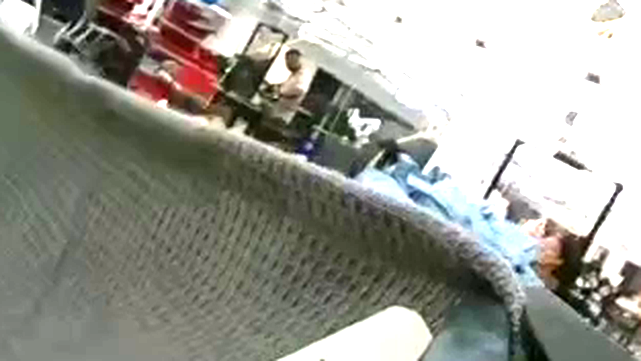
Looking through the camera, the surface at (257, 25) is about 572cm away.
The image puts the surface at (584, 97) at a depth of 511cm.
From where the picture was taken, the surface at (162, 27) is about 544cm away.
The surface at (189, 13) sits 549cm from the camera.
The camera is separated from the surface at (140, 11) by 533cm.
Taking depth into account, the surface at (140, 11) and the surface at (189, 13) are 36cm apart.
